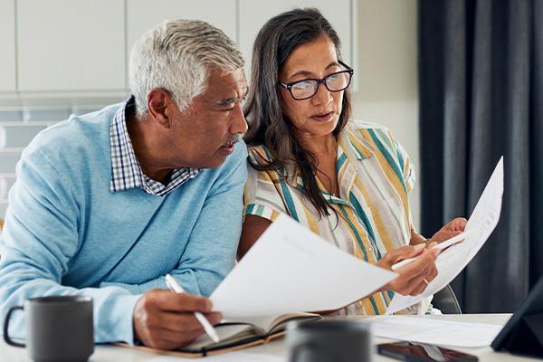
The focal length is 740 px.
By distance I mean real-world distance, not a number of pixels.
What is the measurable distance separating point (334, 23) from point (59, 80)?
113 cm

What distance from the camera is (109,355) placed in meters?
1.17

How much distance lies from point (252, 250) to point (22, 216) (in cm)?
62

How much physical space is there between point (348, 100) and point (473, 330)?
93 centimetres

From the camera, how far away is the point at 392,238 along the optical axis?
195cm

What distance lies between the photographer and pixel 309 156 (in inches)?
77.5

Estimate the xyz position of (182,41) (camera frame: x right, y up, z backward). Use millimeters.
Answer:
(-175, 275, -1460)

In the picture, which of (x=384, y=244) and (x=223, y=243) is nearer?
(x=223, y=243)

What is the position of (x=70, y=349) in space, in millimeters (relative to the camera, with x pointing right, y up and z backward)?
(-283, -237, -1044)

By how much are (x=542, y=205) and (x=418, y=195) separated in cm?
51

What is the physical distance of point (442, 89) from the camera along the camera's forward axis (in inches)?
125

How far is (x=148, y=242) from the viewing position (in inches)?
60.0

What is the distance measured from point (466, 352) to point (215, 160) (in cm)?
66

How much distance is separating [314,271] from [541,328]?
1.19 ft

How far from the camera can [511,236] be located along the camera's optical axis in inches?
118

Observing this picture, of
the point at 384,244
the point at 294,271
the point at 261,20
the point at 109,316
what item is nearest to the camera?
the point at 294,271

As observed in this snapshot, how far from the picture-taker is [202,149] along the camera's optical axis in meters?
1.55

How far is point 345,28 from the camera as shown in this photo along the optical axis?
2.92m

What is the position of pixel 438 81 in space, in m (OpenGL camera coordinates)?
(0.71, 0.42, -3.17)

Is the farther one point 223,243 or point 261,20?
point 261,20

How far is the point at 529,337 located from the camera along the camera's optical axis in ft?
3.70

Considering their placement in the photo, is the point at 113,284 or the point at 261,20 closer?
the point at 113,284

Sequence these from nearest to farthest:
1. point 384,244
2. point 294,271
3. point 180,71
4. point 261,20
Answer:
point 294,271
point 180,71
point 384,244
point 261,20
